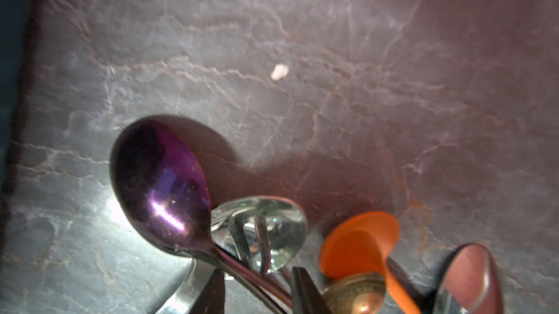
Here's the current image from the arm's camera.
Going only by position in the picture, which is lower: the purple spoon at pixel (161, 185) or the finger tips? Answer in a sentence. In the picture, the finger tips appear lower than the purple spoon at pixel (161, 185).
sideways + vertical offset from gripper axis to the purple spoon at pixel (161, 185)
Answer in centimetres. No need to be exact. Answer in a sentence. In the tool frame, pointing the fingers straight at the purple spoon at pixel (161, 185) calls for a shift of 4 cm to the left and 4 cm up.
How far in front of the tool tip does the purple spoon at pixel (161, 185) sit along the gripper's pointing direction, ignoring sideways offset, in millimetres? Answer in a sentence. The forward offset of the purple spoon at pixel (161, 185) from the gripper's fingertips along the approach axis is 14 mm.
